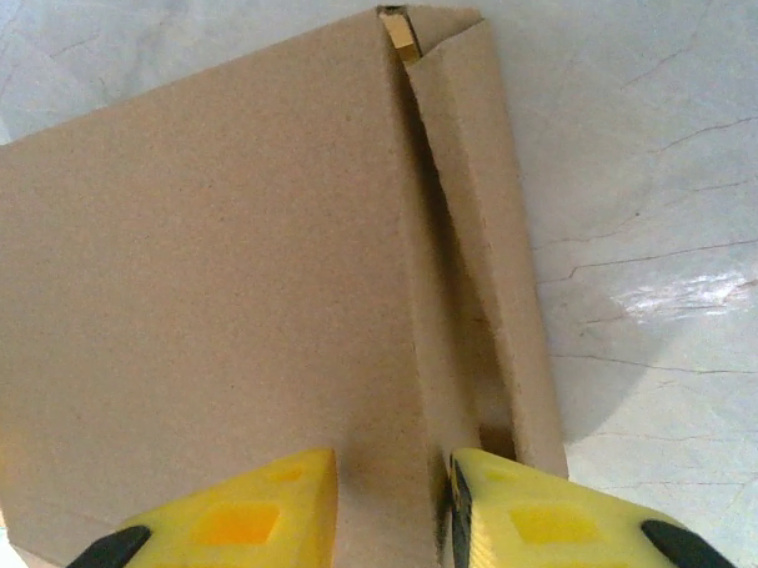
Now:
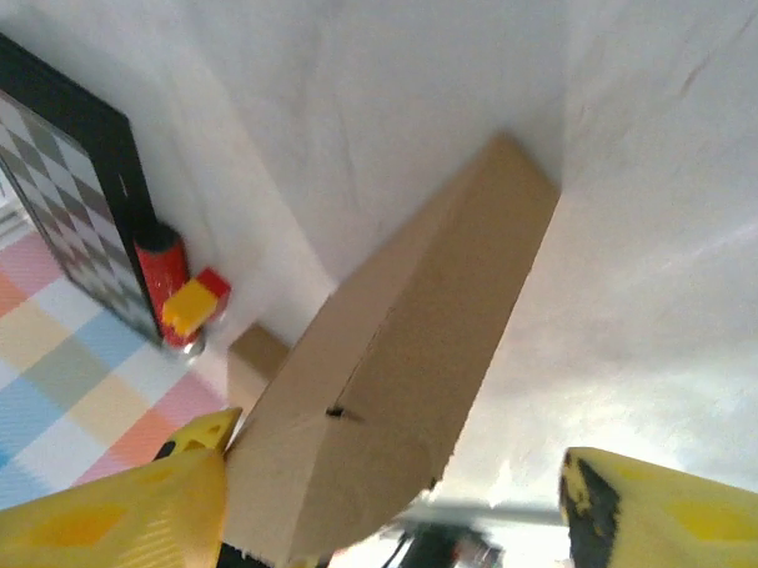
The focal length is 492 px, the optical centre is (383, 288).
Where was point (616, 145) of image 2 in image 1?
[600, 328]
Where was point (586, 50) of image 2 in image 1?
[617, 197]
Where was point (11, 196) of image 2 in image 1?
out of view
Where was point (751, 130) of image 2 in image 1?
out of view
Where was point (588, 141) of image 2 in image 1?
[565, 311]
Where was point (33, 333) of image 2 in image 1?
out of view
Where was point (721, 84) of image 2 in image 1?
out of view
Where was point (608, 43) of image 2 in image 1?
[655, 200]
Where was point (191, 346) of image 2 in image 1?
out of view
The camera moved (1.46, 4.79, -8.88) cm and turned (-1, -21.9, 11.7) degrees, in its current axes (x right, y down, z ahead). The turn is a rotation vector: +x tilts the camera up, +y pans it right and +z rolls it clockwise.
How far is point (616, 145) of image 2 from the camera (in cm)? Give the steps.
In image 1: (600, 328)
Lens distortion: small
With the camera's turn undone = (600, 328) rotated by (1, 21.9, -11.7) degrees = (890, 248)
Parallax in x = 890 - 616 = 274 px
Pixels from centre = 890 - 383 = 507 px
Depth = (focal length × move right - pixels from centre × move ahead) / parallax = (492 × 1.46 - 507 × (-8.88)) / 274 = (718.32 - (-4502.16)) / 274 = 5220.48 / 274 = 19.1 cm
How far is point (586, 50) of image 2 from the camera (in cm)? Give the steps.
In image 1: (617, 197)
Lens distortion: small
With the camera's turn undone = (617, 197) rotated by (1, 21.9, -11.7) degrees = (880, 74)
Parallax in x = 880 - 586 = 294 px
Pixels from centre = 880 - 383 = 497 px
Depth = (focal length × move right - pixels from centre × move ahead) / parallax = (492 × 1.46 - 497 × (-8.88)) / 294 = (718.32 - (-4413.36)) / 294 = 5131.68 / 294 = 17.5 cm
